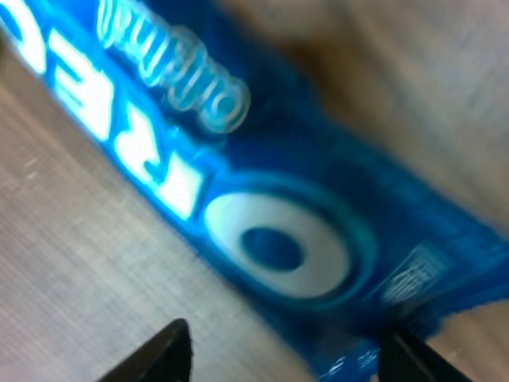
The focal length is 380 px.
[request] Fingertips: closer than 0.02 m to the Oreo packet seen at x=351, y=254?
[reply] No
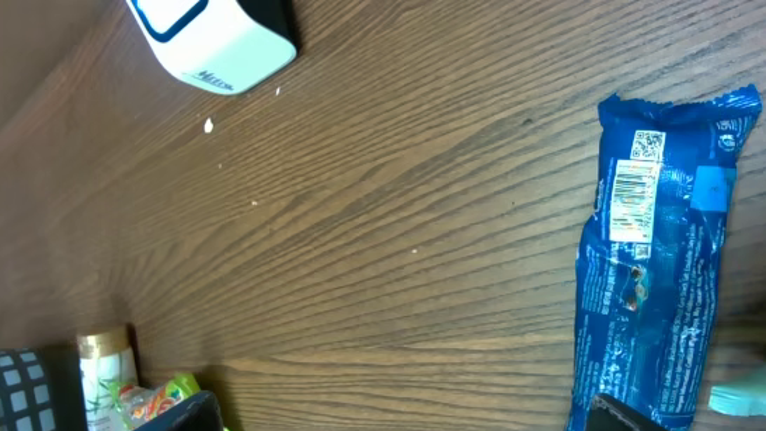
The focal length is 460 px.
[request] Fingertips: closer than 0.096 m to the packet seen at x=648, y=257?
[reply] No
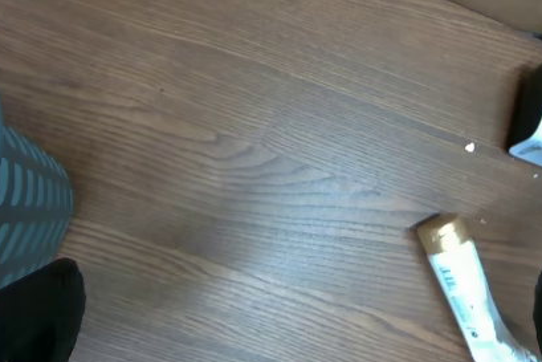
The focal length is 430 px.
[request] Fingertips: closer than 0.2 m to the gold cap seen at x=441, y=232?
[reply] No
